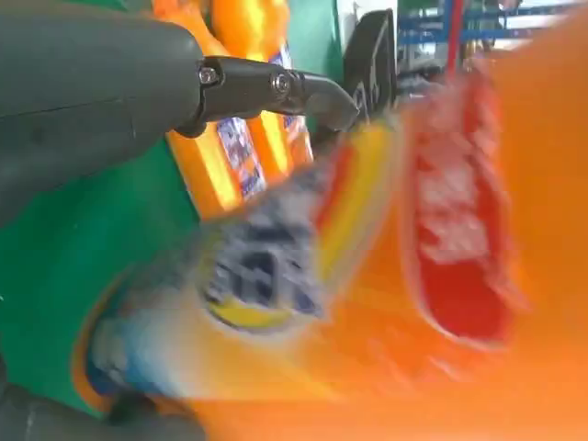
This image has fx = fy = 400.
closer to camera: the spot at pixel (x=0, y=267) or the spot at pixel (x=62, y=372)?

the spot at pixel (x=0, y=267)

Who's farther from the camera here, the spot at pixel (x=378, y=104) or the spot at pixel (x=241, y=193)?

the spot at pixel (x=378, y=104)

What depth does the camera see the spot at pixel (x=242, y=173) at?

0.354 m

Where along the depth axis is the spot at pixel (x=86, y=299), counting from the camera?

0.278 m

